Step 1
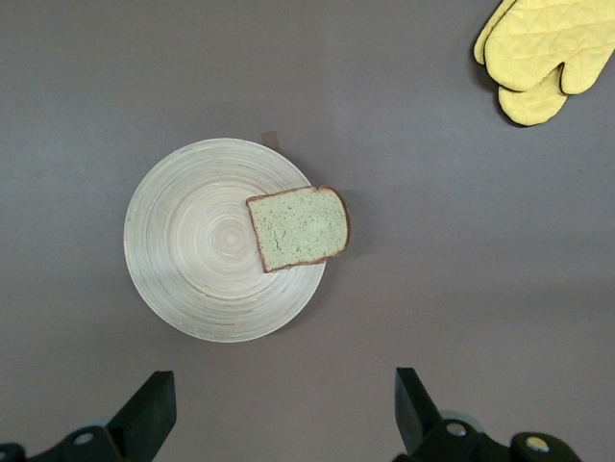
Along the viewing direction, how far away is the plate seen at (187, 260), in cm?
57.5

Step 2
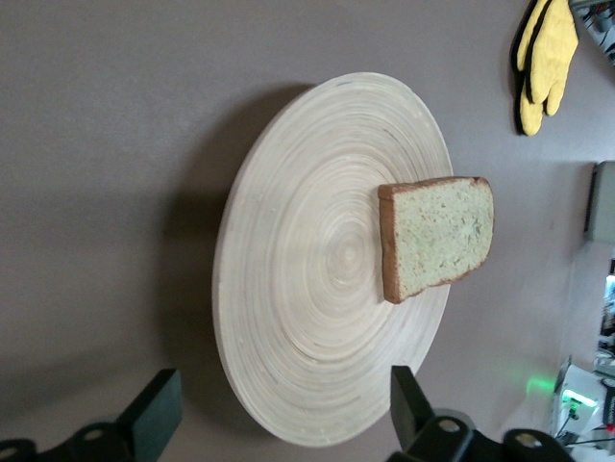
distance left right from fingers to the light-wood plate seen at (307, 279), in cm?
0.8 right

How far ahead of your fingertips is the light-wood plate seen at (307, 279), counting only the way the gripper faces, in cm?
13.8

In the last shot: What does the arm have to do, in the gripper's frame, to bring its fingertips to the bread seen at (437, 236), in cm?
13.6 right, then 4.3 up, then 21.1 forward

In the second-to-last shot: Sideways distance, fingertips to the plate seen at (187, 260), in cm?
18.0 left

